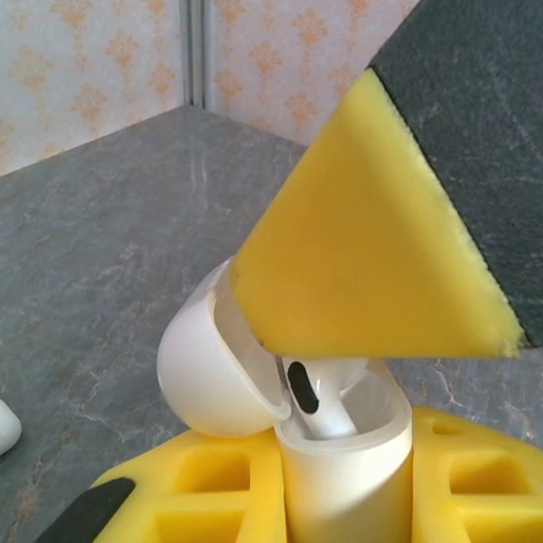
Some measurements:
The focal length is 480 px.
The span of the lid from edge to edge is 14 mm.
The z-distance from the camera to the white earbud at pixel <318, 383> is 72 mm.
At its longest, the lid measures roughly 20 mm.
